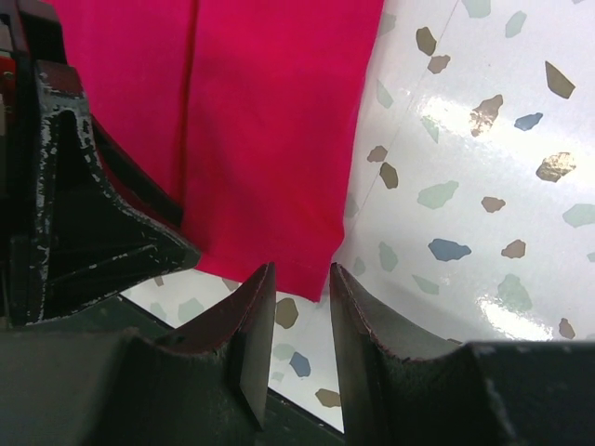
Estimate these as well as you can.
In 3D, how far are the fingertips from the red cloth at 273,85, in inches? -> Measured at the fingertips, my distance to the red cloth at 273,85 is 4.2 inches.
